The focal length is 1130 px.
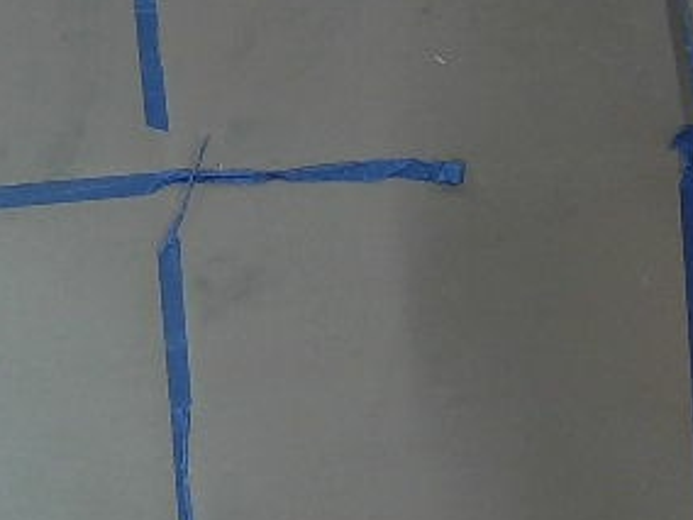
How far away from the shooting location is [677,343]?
541 mm

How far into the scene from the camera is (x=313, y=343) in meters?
0.516

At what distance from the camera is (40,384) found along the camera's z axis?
1.640 feet

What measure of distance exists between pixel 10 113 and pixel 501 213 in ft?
0.736

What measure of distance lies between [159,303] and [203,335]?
2.4 centimetres

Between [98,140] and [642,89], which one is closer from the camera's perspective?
[98,140]

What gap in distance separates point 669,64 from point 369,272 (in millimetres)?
165

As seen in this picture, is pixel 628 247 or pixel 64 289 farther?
pixel 628 247

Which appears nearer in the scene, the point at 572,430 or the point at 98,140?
the point at 98,140

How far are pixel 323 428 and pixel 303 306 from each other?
0.056m

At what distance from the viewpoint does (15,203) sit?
490 millimetres

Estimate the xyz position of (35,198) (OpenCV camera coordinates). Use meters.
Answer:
(-0.138, -0.027, 0.491)

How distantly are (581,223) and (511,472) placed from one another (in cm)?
11.8

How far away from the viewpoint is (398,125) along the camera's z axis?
1.680 ft

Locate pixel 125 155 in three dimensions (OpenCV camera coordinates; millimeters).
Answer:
(-98, -46, 495)

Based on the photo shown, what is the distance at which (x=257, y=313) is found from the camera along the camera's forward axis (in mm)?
511

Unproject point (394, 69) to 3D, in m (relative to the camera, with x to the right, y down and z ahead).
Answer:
(0.021, -0.085, 0.509)

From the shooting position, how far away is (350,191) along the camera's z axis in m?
0.512

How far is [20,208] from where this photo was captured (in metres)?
0.491

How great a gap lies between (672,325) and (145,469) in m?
0.248

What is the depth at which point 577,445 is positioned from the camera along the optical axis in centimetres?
53.9
